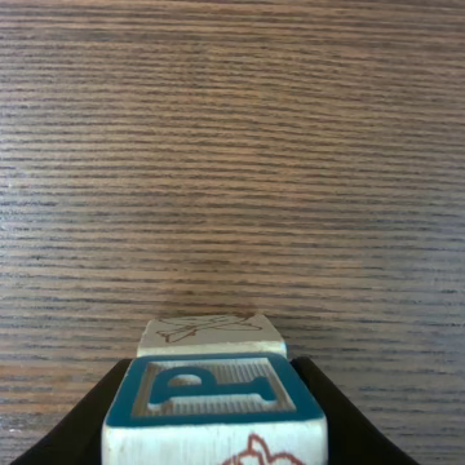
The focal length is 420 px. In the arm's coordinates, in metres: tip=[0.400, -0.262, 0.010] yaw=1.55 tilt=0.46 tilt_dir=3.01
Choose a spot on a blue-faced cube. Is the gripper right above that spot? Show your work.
Blue-faced cube: pixel (207, 408)
Spot straight below the gripper: (210, 357)
Gap right in the image ≈ -0.002 m
Gap up in the image ≈ 0.009 m (measured in the arm's xy plane; from this camera angle, the point appears below the landing spot)
Image right, in the arm's axes = (cos(yaw), sin(yaw)) = (cos(1.55), sin(1.55)) = (0.021, 1.000)
Image up, in the arm's axes = (-sin(yaw), cos(yaw)) = (-1.000, 0.021)
Move = gap right × image right + gap up × image up = -0.002 × (0.021, 1.000) + 0.009 × (-1.000, 0.021) = (-0.009, -0.002) m
New position = tip + move = (0.400, -0.262) + (-0.009, -0.002) = (0.391, -0.264) m
Length of the move = √((-0.009)² + (-0.002)²) = 0.009 m
Lined up (within 0.02 m)? 0.009 < 0.02, so yes
